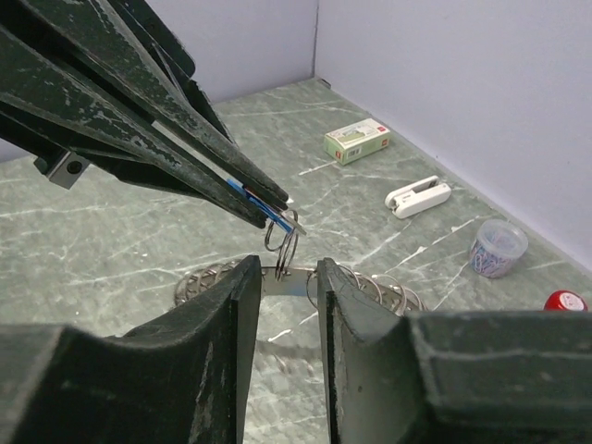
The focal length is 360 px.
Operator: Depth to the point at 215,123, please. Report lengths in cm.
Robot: 14.3 centimetres
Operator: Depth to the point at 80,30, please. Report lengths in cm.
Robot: 9.5 centimetres
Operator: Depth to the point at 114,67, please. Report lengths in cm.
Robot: 9.8 centimetres
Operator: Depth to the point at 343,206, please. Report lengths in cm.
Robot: 56.5 centimetres
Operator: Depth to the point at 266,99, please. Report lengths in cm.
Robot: 77.8 centimetres
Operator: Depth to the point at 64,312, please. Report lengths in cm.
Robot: 42.2 centimetres
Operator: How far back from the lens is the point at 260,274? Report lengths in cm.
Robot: 14.1 centimetres
